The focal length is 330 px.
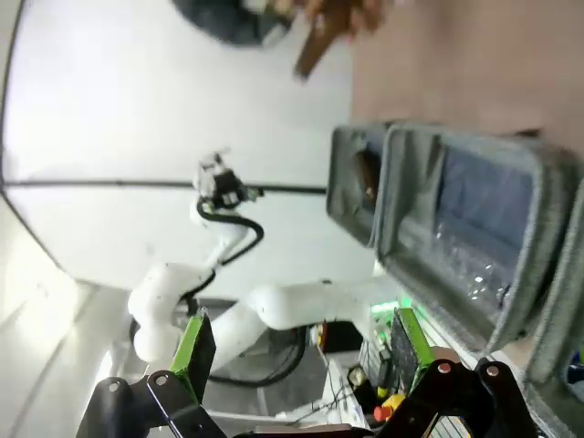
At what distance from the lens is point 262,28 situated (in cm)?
97.3

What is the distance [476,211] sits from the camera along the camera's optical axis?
40.6 cm

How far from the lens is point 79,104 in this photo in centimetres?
108.3

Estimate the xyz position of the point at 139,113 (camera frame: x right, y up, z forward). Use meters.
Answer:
(-0.585, 0.428, 1.132)

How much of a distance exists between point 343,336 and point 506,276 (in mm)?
2118

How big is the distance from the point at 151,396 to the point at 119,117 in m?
1.29

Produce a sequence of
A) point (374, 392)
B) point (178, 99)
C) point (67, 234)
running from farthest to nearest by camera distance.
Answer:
point (67, 234) > point (178, 99) > point (374, 392)

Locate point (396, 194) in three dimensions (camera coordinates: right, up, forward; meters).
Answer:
(0.161, 0.048, 0.498)

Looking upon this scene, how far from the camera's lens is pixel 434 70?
1.634ft

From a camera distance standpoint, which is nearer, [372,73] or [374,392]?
[372,73]

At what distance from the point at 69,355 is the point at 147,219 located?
1.76 meters

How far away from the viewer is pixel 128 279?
163.5 centimetres

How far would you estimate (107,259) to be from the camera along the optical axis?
152.3cm

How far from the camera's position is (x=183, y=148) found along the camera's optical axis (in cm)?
119.5

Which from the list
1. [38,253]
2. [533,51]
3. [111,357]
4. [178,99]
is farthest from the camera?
[111,357]

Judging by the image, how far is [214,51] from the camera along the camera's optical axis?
1.09 meters

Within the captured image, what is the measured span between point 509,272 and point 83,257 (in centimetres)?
180.8

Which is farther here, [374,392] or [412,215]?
[374,392]

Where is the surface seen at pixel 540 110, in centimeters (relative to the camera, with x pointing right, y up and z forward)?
(28.9, 13.3, 29.4)

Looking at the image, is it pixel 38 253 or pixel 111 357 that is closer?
pixel 38 253

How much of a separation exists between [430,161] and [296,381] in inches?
109.07

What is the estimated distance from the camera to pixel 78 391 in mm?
2056

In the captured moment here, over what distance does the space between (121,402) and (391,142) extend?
0.47 m
